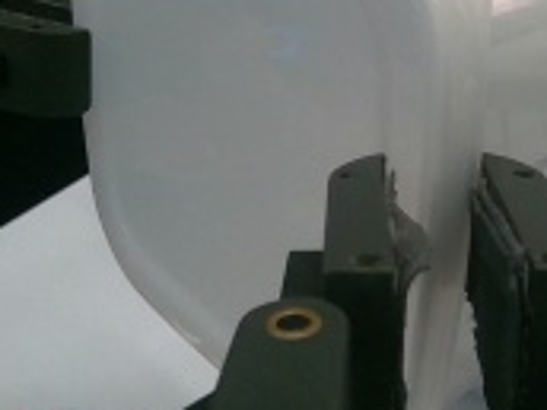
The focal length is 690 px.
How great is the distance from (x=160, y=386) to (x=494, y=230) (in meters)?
0.349

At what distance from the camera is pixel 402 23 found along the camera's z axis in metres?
0.096

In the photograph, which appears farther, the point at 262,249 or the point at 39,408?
the point at 39,408

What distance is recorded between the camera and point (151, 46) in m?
0.179

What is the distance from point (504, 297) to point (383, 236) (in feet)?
0.051

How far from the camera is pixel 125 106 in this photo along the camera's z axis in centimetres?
19.5

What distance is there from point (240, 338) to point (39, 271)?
47.8 centimetres

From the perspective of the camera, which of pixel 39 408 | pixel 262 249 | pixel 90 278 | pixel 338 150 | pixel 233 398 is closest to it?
pixel 233 398

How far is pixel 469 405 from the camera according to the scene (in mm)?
340

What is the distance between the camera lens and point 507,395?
0.077 meters

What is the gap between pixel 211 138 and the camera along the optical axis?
170mm

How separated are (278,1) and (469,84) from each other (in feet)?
0.158

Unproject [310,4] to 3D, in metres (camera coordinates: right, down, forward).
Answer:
(0.007, -0.035, 0.121)

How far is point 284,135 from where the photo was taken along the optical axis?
145mm

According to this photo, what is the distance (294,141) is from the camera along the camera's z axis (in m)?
0.143

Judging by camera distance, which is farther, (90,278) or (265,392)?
(90,278)

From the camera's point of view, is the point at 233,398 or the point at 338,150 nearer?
the point at 233,398

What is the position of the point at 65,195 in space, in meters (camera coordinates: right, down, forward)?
(-0.166, -0.009, 0.590)

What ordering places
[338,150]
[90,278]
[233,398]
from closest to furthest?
[233,398] → [338,150] → [90,278]

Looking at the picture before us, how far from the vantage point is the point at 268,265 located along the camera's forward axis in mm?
166

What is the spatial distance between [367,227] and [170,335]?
0.367m

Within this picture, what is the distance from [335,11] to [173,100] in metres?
0.073

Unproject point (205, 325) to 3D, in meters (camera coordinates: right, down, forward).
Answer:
(-0.018, 0.033, 0.194)
